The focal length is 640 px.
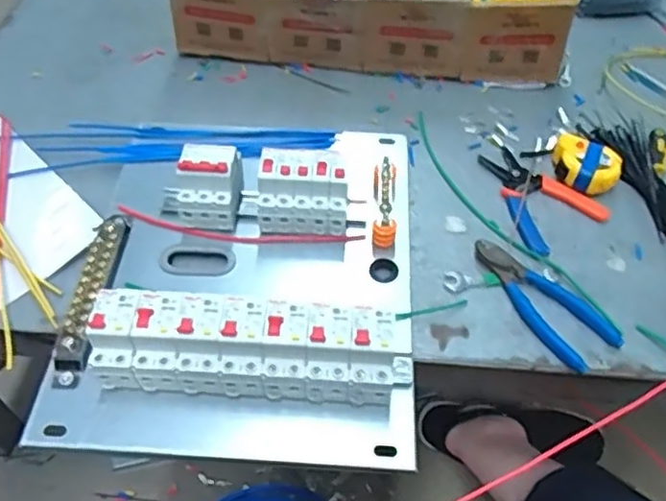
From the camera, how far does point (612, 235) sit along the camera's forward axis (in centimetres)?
71.8

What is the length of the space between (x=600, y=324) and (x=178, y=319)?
39.6 centimetres

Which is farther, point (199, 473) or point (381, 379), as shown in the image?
point (199, 473)

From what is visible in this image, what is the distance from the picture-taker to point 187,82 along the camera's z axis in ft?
2.882

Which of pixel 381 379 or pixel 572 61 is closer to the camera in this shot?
pixel 381 379

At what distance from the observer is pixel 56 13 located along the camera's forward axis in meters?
0.987

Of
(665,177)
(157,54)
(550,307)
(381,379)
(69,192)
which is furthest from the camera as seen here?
(157,54)

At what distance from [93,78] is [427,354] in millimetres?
602

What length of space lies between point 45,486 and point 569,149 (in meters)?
0.873

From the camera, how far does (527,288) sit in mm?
665

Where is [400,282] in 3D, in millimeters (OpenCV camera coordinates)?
(69, 33, 659)

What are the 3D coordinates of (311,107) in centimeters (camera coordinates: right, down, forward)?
(-2.8, -18.3, 82.9)

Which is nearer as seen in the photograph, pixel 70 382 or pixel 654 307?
pixel 70 382

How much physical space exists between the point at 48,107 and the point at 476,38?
562 mm

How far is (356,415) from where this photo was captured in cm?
56.2

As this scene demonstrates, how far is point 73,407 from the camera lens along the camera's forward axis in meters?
0.559

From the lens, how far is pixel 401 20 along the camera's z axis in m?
0.846

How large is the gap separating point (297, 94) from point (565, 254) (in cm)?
39.6

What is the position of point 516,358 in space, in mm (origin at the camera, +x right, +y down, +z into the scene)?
(174, 102, 613)

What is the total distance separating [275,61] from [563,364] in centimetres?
55.6

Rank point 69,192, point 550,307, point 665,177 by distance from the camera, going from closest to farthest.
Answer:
point 550,307 < point 69,192 < point 665,177

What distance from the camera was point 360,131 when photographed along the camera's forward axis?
0.803m

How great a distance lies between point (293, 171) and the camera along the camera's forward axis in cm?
65.2
